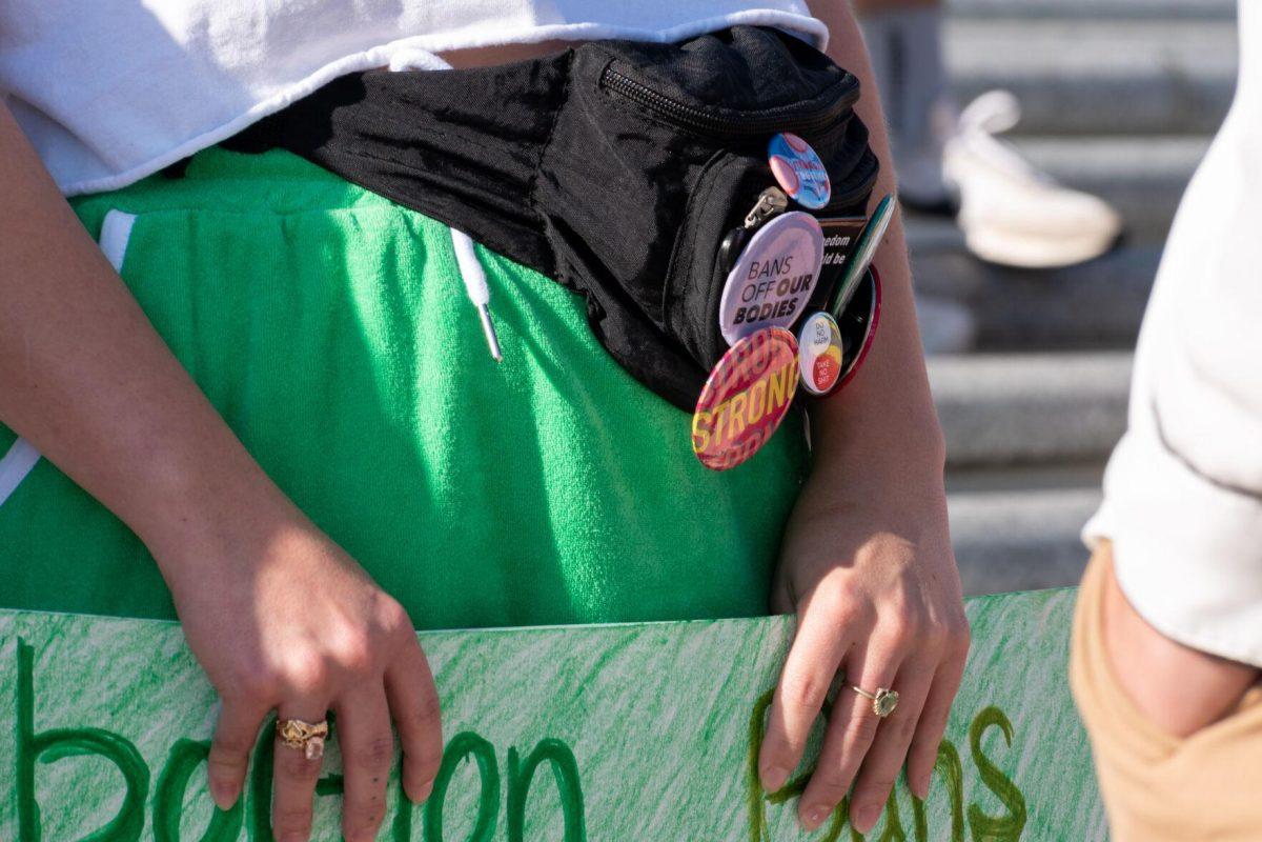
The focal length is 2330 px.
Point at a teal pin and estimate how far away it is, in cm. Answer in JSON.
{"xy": [862, 255], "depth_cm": 100.9}
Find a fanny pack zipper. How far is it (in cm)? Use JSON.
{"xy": [727, 122], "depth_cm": 93.5}
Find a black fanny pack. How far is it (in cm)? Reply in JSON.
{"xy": [598, 168], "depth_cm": 94.1}
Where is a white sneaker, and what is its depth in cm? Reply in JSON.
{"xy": [1018, 197], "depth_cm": 244.3}
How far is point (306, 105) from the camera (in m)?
0.964
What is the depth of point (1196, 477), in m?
0.809
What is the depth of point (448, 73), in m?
0.948
